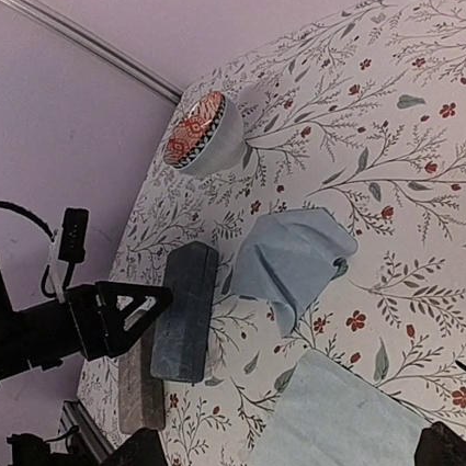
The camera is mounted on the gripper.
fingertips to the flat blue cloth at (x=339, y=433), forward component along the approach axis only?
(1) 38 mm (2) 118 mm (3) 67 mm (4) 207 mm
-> (2) 118 mm
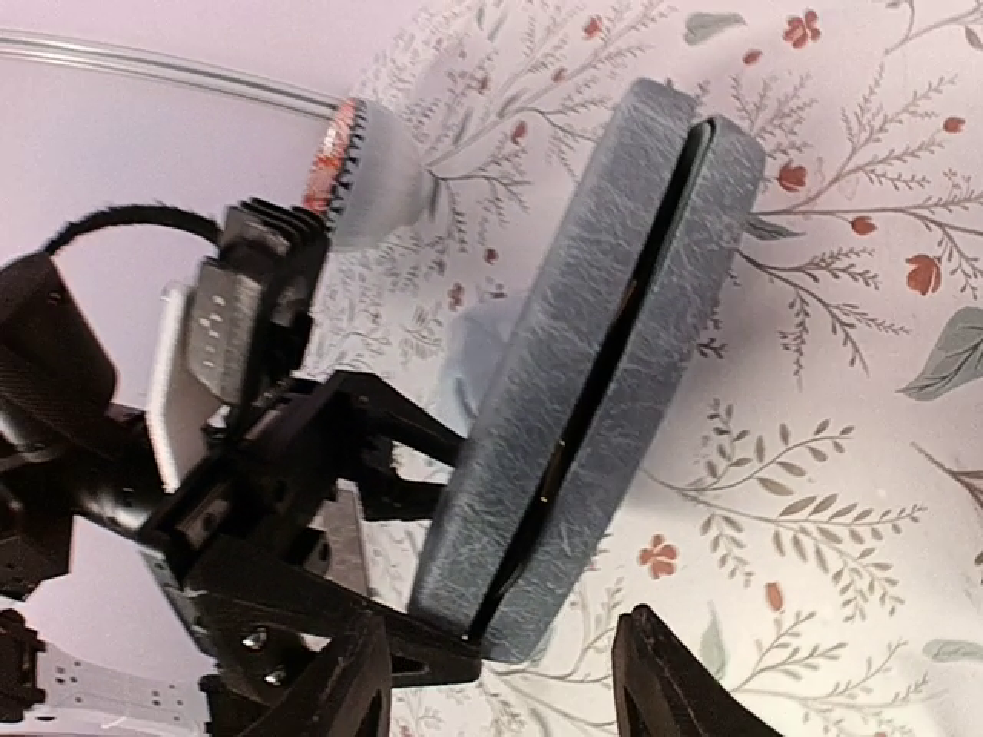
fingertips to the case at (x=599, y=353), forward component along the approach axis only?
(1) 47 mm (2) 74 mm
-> (1) 47 mm
